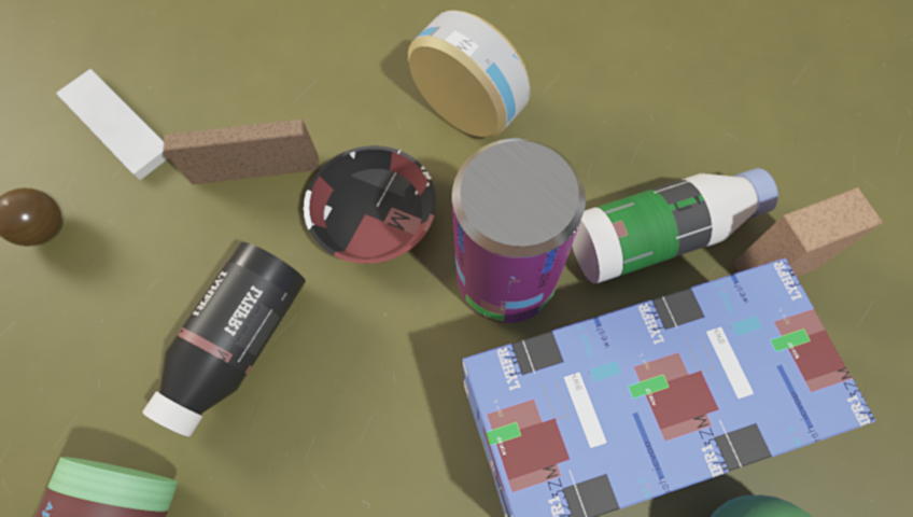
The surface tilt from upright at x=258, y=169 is 0 deg.
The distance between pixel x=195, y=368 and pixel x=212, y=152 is 5.8 inches.
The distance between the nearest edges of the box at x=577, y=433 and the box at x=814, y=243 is 0.6 inches.
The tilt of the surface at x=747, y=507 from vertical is 26 deg.
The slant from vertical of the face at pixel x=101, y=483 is 73 deg.
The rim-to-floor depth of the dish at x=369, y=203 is 0.6 inches.
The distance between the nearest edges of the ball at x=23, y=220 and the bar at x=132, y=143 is 2.0 inches.
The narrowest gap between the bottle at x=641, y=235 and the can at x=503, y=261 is 0.7 inches.
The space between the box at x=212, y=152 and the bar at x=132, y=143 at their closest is 0.9 inches.
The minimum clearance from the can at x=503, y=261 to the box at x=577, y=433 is 1.1 inches.
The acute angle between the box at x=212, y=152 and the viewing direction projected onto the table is 87 deg.
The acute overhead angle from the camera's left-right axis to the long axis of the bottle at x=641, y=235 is 19 deg.
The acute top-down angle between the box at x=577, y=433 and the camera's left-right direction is 17 deg.
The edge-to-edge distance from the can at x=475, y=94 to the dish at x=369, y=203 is 1.8 inches.
